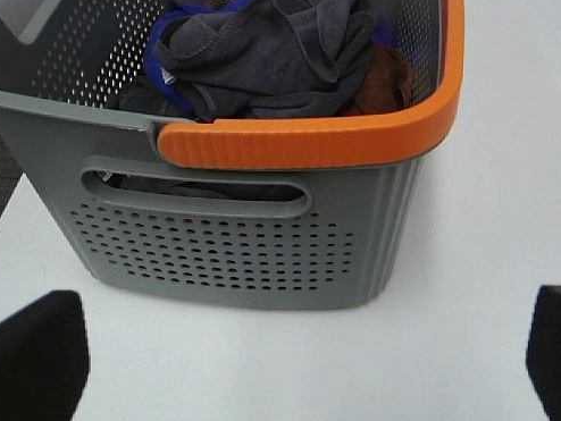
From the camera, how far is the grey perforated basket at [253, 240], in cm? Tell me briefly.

The grey perforated basket at [253, 240] has a depth from the camera of 33 centimeters.

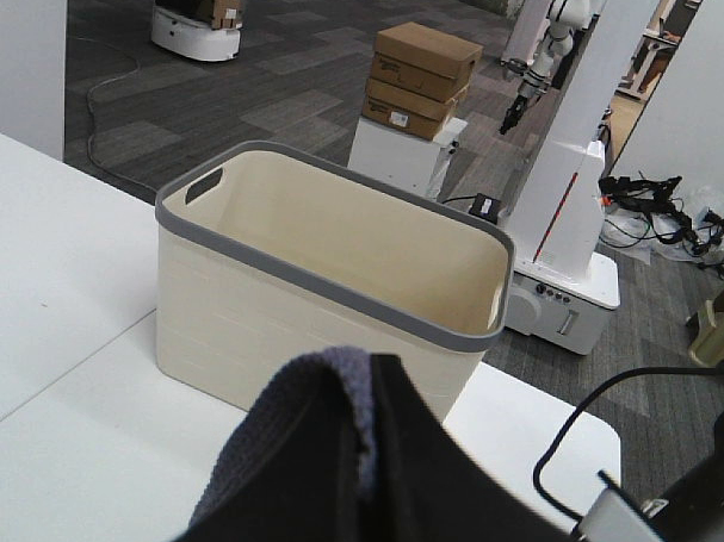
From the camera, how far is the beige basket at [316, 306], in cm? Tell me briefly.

The beige basket at [316, 306] has a depth from the camera of 55 centimeters.

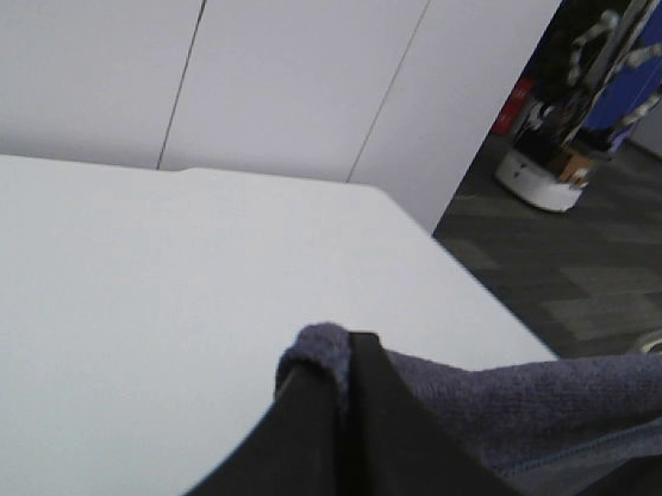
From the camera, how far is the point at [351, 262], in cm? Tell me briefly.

The point at [351, 262] has a depth from the camera of 89 centimeters.

